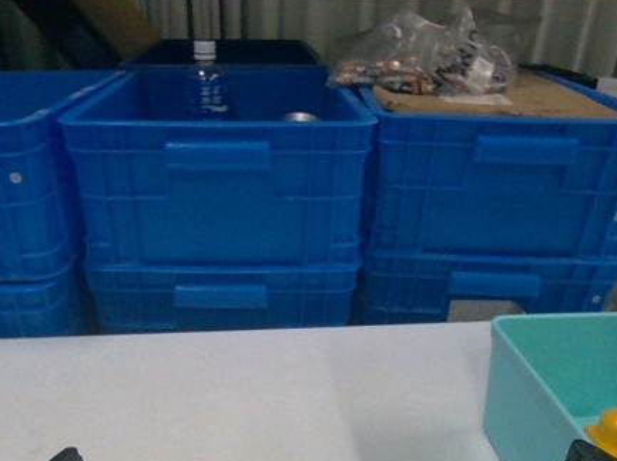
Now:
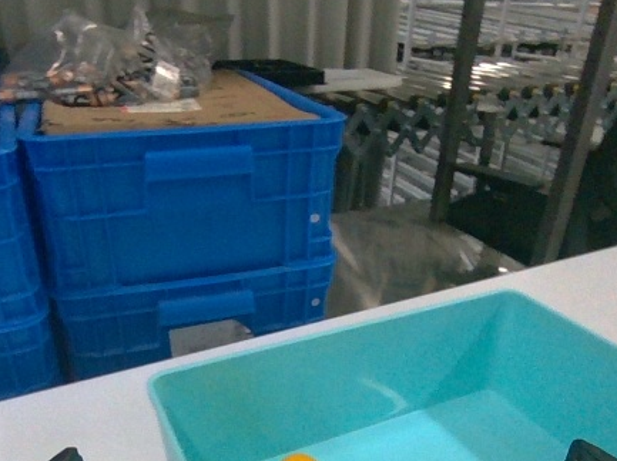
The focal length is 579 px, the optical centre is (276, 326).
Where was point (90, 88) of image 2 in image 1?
[414, 78]
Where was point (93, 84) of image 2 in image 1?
[417, 74]
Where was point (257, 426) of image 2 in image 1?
[566, 384]
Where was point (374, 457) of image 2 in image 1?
out of view
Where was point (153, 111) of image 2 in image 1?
[468, 102]
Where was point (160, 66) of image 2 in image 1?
[477, 61]
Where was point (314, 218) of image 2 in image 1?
out of view
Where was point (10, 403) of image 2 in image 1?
[327, 331]
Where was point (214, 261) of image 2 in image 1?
[509, 243]
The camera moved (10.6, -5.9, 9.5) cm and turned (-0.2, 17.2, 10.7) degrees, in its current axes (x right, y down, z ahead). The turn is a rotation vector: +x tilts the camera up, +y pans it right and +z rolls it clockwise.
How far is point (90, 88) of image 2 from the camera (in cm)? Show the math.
Match in image 1: (414, 78)
Lens distortion: small
Corrected for the turn = (414, 78) rotated by (0.2, -17.2, -10.7) degrees = (191, 74)
Parallax in x = 191 − 90 = 101 px
Pixels from centre = 191 − 276 = -85 px
Depth = (focal length × move right − pixels from centre × move ahead) ÷ parallax = (579 × 10.6 − (-85) × 9.5) ÷ 101 = (6137.4 − (-807.5)) ÷ 101 = 6944.9 ÷ 101 = 68.8 cm
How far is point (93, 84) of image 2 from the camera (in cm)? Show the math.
Match in image 1: (417, 74)
Lens distortion: small
Corrected for the turn = (417, 74) rotated by (0.2, -17.2, -10.7) degrees = (193, 70)
Parallax in x = 193 − 93 = 100 px
Pixels from centre = 193 − 276 = -83 px
Depth = (focal length × move right − pixels from centre × move ahead) ÷ parallax = (579 × 10.6 − (-83) × 9.5) ÷ 100 = (6137.4 − (-788.5)) ÷ 100 = 6925.9 ÷ 100 = 69.3 cm
